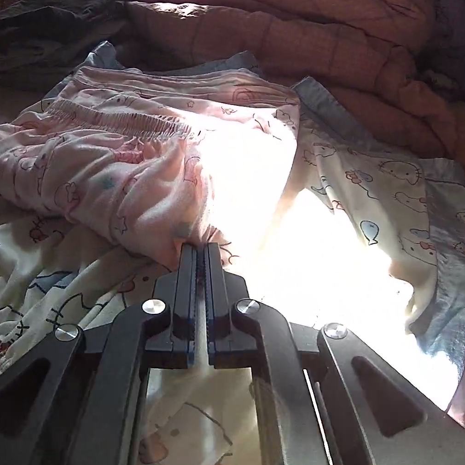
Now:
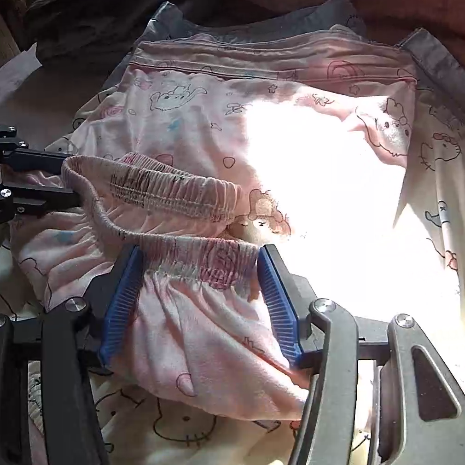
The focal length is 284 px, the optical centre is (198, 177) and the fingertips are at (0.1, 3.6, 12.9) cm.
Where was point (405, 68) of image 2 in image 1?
[292, 99]
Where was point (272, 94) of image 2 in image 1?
[190, 108]
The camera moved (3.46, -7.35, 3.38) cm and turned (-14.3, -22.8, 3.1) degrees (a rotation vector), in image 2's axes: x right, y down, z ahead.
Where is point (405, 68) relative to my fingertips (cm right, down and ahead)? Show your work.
In image 1: (292, 99)
Lens distortion: too large to triangulate
Estimated depth ≈ 16.5 cm
Right of the camera ≈ 16.2 cm
Down from the camera ≈ -8.5 cm
Offset = (right, down, depth) − fingertips = (16.2, -8.5, 16.5) − (0.1, 3.6, 12.9) = (16.1, -12.1, 3.6) cm
Is that point where the fingertips would close? no
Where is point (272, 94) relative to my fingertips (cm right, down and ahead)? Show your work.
In image 1: (190, 108)
Lens distortion: small
Corrected for the turn = (190, 108) rotated by (14.3, 22.8, -3.1) degrees = (307, 14)
Parallax in y = 14 − 94 = -80 px
Pixels from centre = 14 − 177 = -163 px
Depth = (focal length × move down − pixels from centre × move ahead) / parallax = (284 × (-7.35) − (-163) × 3.38) / (-80) = (-2087.4 − (-550.94)) / (-80) = -1536.46 / (-80) = 19.2 cm
Right of the camera ≈ 5.3 cm
Down from the camera ≈ -5.9 cm
Offset = (right, down, depth) − fingertips = (5.3, -5.9, 19.2) − (0.1, 3.6, 12.9) = (5.2, -9.5, 6.3) cm
Is that point where the fingertips would close? no
